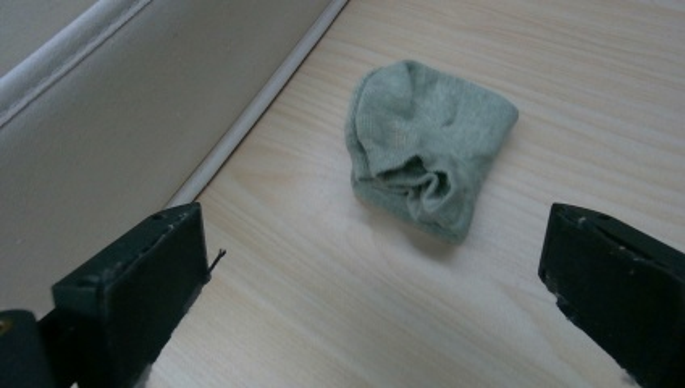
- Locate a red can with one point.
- I can't answer that: there isn't a red can in the photo.
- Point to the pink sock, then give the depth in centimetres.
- I'd need a view that shows the pink sock, and this one doesn't.
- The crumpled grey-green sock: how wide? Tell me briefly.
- About 7.7 centimeters.
